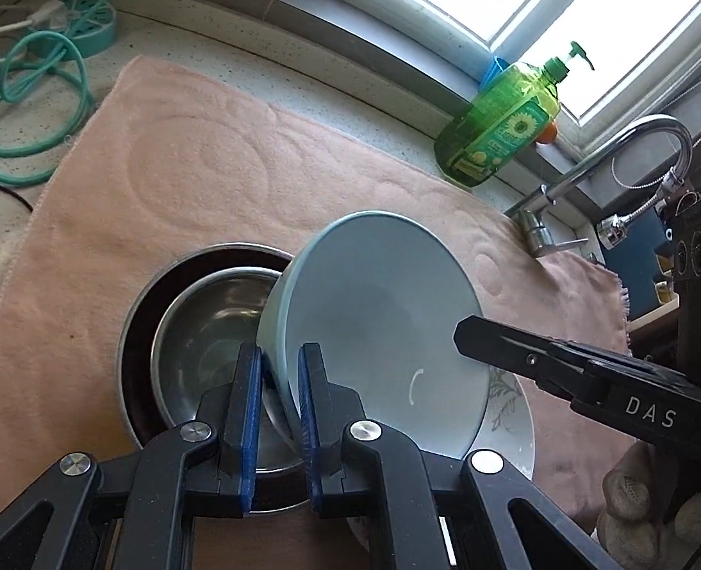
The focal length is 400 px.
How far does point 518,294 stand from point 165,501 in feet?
1.620

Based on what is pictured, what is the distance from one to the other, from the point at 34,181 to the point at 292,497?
0.299 m

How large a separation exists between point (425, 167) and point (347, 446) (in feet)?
1.700

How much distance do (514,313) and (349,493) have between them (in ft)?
1.451

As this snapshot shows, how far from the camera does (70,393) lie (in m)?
0.184

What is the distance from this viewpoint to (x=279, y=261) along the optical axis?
0.716ft

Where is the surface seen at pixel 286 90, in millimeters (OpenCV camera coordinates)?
(-75, -246, 451)

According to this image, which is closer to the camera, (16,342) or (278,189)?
(16,342)

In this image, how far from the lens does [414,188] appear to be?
0.447 m

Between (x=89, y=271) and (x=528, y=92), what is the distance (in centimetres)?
51.9

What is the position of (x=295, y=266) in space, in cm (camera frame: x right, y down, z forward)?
(-1.8, -0.6, 12.4)

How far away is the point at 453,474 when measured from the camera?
75mm

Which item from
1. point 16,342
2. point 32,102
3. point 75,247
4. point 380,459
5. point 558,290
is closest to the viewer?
point 380,459

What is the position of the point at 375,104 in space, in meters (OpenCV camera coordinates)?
(0.043, -0.261, 0.536)

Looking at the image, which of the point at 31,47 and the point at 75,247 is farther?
the point at 31,47

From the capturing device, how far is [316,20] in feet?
1.396

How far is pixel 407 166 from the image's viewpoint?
0.459m

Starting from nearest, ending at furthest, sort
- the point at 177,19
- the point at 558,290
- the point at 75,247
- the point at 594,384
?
the point at 594,384
the point at 75,247
the point at 177,19
the point at 558,290

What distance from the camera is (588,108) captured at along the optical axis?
735 mm

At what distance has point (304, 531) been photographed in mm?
233

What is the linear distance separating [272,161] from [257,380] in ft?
0.911

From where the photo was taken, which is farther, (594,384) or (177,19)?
(177,19)

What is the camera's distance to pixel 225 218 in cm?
28.9
